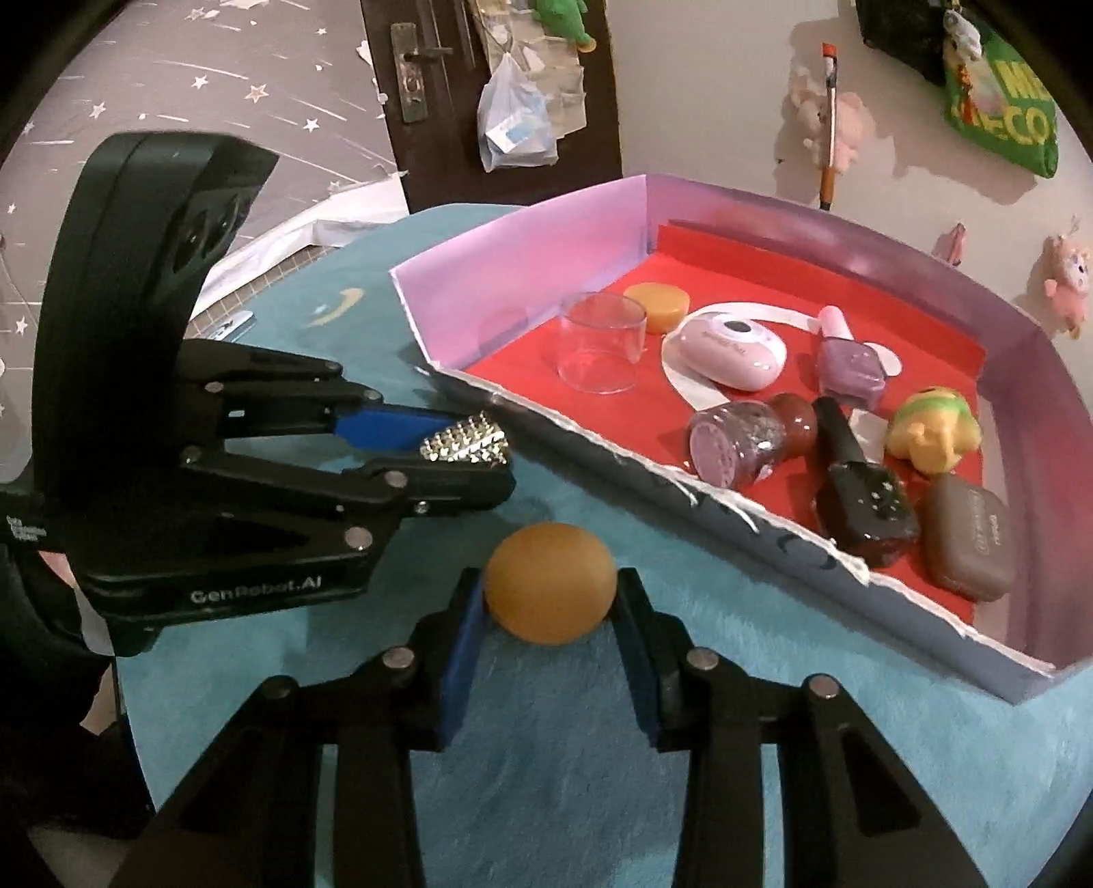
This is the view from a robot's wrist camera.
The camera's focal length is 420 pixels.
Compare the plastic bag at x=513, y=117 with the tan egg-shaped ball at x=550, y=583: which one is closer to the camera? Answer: Going with the tan egg-shaped ball.
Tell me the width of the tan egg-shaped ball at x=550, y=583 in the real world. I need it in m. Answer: My estimate is 0.035 m.
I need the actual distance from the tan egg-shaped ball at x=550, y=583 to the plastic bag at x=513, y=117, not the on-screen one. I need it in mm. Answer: The distance is about 983 mm.
